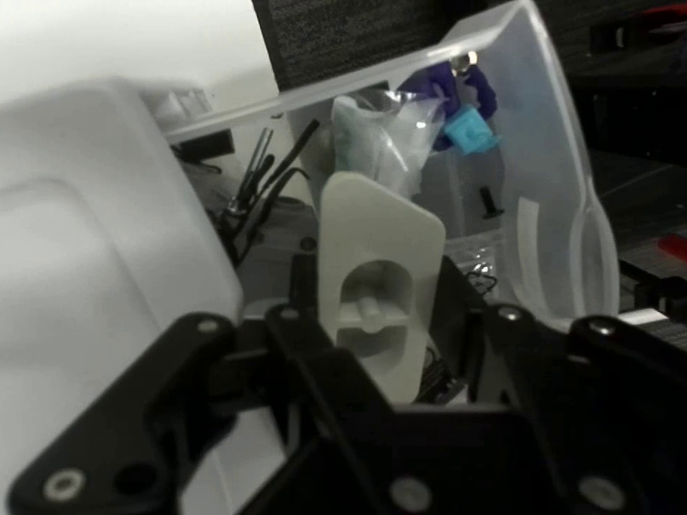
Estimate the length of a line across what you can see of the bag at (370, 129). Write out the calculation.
Real size ≈ 3.4 cm
Opposite edges: (332, 115), (430, 152)
Size in pixels = sqrt((430 - 332)^2 + (152 - 115)^2) = 105 px
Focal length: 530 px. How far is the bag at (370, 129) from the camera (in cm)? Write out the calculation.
Depth = focal length * real size / size in pixels = 530 * 3.4 / 105 = 17.2 cm
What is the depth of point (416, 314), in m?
0.157
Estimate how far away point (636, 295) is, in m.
0.474
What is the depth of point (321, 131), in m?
0.174
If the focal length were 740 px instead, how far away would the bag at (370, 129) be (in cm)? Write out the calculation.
Depth = focal length * real size / size in pixels = 740 * 3.4 / 105 = 24.0 cm
